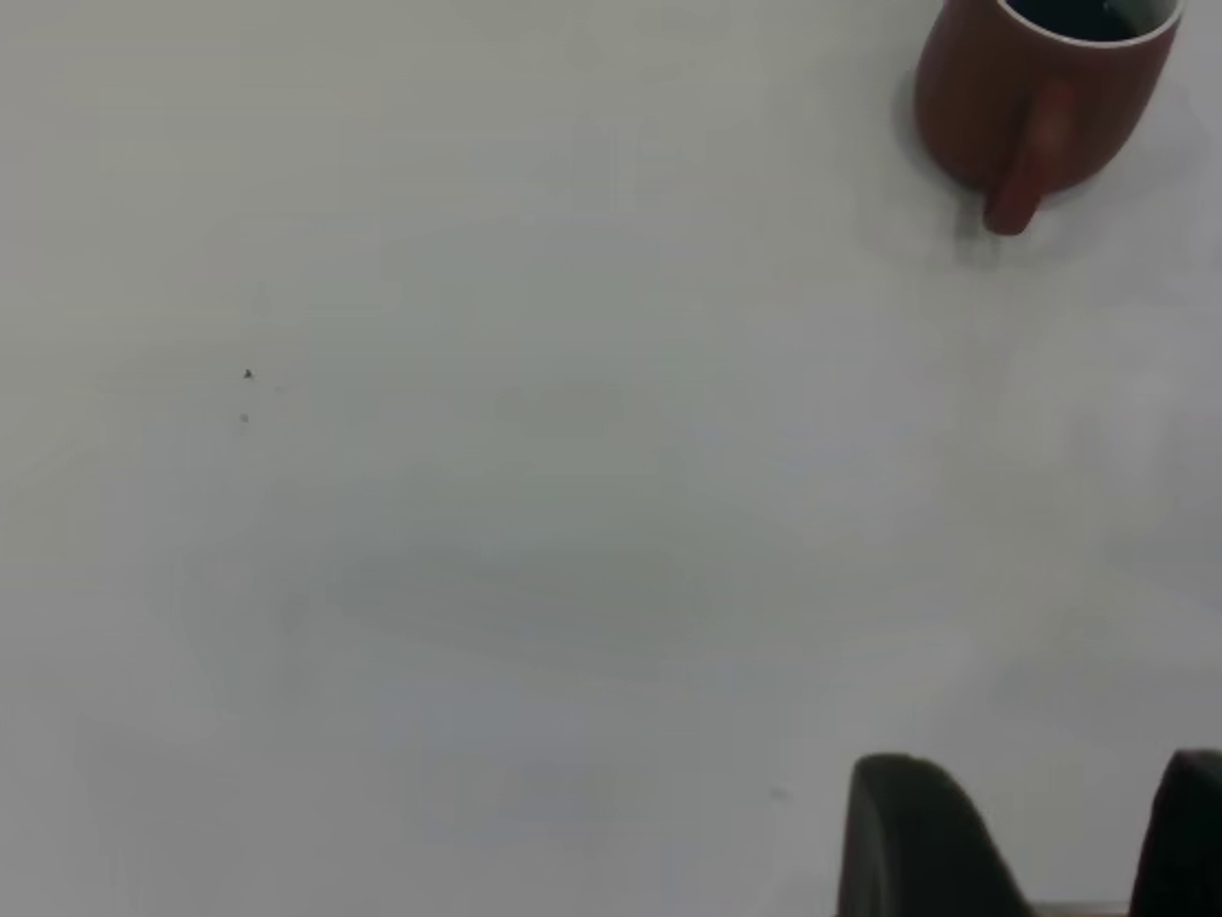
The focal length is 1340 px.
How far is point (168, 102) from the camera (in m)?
0.59
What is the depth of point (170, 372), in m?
0.53
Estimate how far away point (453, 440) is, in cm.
52.2
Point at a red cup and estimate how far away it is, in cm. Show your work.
Position in the image: (1038, 86)
Opposite edges: (915, 117), (1139, 117)
Apparent span = 1139 - 915 = 224 px
True span: about 9.0 cm
Depth = focal length * true span / apparent span = 1340 * 9.0 / 224 = 53.8 cm
